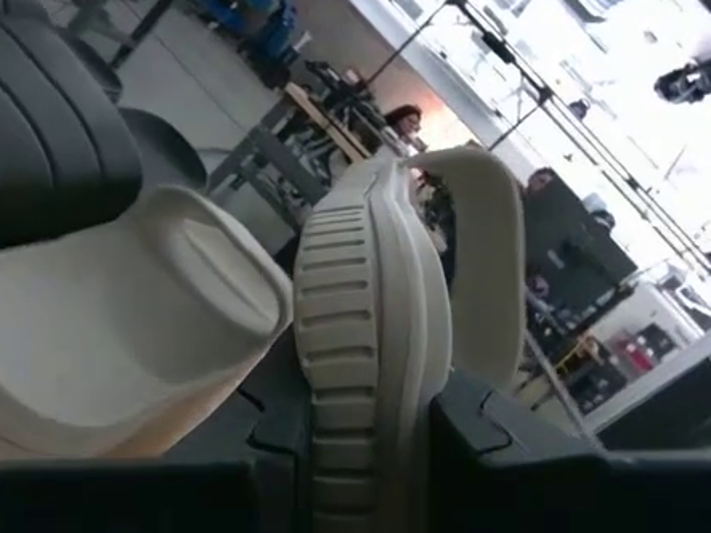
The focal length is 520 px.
Q: Camera distance of the spot at pixel (233, 410)? [centimeters] Just the number.
A: 6.9
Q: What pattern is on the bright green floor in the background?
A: The floor isn't green; it's plain grey.
Q: How far away does the light slide at (371, 317) sit from the point where this was shot? [centimeters] Just the number.
A: 8.4
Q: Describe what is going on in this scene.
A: A dark gripper is holding a cream slide with a ridged sole edge, and another cream slide lies to the left beneath a black ribbed item. The view is tilted, showing a workshop-like room with a grey floor, work tables, equipment and bright overhead lighting. People can be seen in the background near the tables and a dark screen or panel.
Q: Give me the range from the camera to the spot at pixel (191, 312). [centimeters] Just the number.
A: 24.5
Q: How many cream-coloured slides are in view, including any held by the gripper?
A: Two
